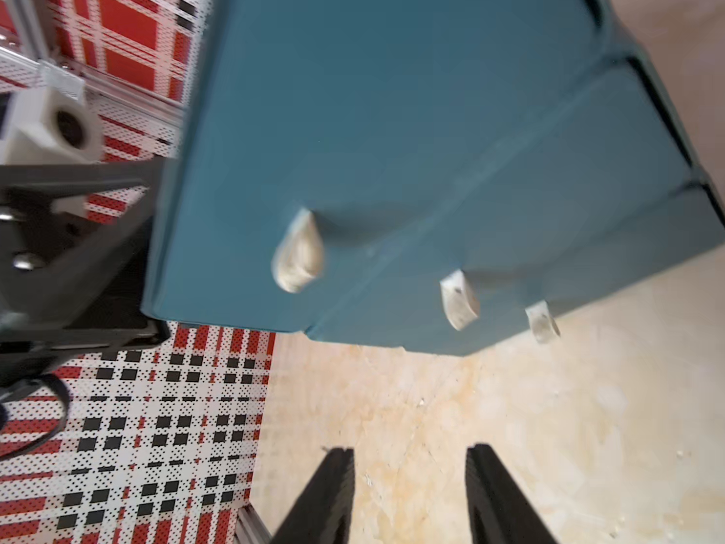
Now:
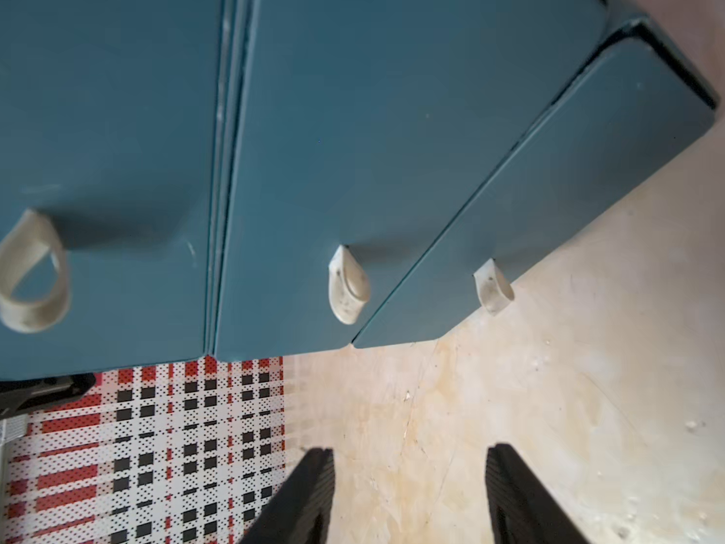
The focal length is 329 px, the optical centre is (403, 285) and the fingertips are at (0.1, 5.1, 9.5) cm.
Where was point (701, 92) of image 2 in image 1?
[717, 208]
